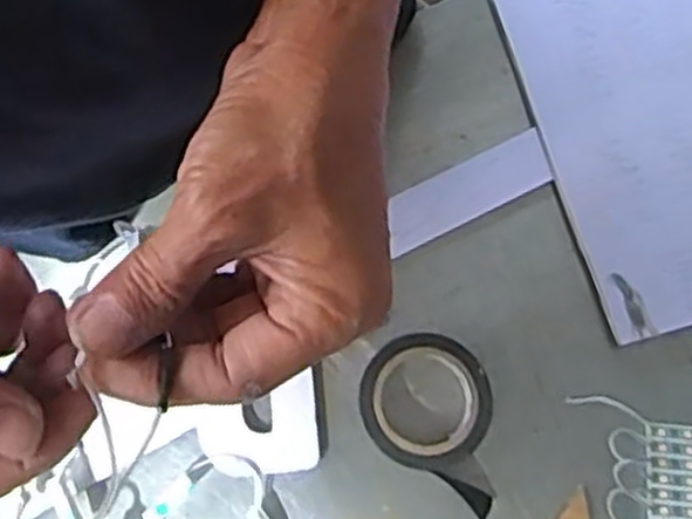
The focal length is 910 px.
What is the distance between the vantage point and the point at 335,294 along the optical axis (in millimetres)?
268

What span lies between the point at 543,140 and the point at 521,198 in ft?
0.108

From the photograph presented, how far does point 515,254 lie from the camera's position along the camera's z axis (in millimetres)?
460

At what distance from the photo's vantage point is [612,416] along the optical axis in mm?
444

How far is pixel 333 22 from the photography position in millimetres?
257

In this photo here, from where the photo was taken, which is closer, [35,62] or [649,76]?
[35,62]

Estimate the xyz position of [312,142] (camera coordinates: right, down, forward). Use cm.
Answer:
(-1.0, -3.3, 25.4)

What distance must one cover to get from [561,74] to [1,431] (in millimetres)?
328

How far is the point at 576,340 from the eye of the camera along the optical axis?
1.496 ft

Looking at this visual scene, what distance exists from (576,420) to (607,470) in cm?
2.5

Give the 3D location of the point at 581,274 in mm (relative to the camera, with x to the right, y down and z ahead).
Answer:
(117, 6, 462)

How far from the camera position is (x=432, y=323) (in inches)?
17.95

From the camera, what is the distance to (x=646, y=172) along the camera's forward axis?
0.462 metres

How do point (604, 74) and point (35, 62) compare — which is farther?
point (604, 74)

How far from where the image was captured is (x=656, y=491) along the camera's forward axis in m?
0.442

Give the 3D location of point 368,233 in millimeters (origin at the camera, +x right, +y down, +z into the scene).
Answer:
(6, -8, 273)

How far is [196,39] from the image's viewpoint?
288mm

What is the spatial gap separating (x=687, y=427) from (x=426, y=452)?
125 mm

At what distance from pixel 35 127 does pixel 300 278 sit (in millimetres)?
102

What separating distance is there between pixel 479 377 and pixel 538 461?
50 mm
